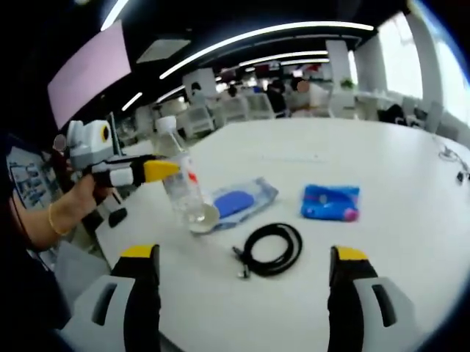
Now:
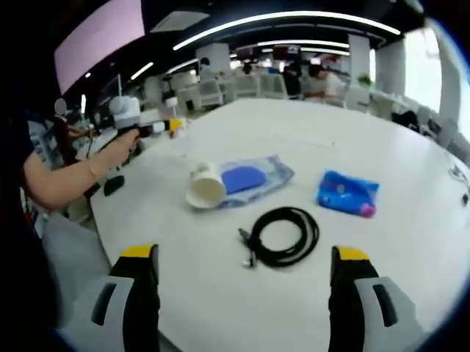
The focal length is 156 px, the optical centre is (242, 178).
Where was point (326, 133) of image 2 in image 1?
[309, 147]
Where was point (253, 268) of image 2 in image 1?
[247, 278]
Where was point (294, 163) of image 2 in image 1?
[278, 182]
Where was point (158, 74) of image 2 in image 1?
[148, 104]
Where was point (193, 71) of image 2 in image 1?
[181, 98]
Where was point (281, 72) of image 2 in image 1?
[265, 90]
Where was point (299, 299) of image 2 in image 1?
[291, 302]
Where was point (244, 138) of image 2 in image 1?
[233, 163]
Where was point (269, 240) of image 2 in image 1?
[259, 254]
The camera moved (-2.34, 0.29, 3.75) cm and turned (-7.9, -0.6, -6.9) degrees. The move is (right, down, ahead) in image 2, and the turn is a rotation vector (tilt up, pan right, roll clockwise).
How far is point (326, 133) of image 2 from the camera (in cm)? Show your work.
Match in image 1: (309, 147)
Lens distortion: too large to triangulate
Estimated depth ≈ 49.0 cm
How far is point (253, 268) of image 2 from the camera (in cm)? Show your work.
Match in image 1: (247, 278)
Lens distortion: too large to triangulate
Estimated depth ≈ 19.8 cm
